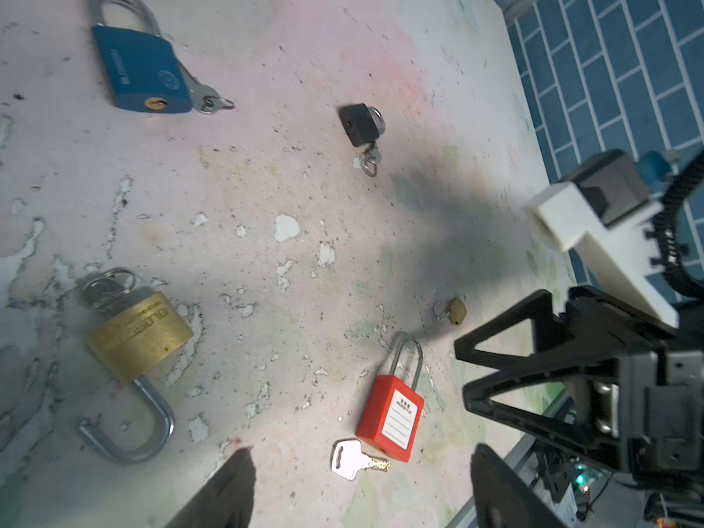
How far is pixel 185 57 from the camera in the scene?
0.664ft

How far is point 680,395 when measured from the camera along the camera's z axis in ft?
0.415

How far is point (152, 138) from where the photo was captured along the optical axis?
177 mm

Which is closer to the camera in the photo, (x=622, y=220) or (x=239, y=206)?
(x=622, y=220)

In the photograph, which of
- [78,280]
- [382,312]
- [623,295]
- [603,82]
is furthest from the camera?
[603,82]

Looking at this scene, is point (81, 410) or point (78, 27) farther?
point (78, 27)

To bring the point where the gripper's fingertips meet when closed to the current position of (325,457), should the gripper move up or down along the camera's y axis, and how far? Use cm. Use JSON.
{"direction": "down", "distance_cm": 6.1}

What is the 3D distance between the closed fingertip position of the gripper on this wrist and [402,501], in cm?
17.1

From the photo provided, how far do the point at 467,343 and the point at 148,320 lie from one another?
21.0 cm

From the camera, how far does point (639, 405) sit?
130 millimetres

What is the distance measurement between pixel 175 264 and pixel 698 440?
0.273 m

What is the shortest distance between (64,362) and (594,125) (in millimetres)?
839

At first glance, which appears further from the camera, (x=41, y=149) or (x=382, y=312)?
(x=382, y=312)

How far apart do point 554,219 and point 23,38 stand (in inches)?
10.85

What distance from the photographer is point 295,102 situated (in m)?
0.249

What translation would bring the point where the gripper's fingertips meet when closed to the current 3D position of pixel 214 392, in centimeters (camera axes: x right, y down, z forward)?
(-7.7, 0.8, 7.1)

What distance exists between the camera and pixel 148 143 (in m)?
0.175

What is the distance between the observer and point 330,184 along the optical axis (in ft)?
0.817

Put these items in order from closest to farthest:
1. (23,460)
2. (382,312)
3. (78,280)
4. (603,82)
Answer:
(23,460) → (78,280) → (382,312) → (603,82)

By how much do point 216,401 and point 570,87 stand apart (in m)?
0.828

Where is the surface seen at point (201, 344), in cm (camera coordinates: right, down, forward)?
(-8.3, 4.2, 16.3)

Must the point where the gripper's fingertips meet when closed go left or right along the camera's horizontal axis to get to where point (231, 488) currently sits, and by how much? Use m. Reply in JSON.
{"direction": "left", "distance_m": 0.033}

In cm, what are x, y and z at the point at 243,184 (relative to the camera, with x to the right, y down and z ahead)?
(-7.1, -4.8, 20.3)

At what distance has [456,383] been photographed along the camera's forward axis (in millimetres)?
284

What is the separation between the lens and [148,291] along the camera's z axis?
6.14 inches

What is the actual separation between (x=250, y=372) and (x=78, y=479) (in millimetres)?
80

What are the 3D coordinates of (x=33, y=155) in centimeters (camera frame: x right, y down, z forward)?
(-14.6, -4.6, 14.5)
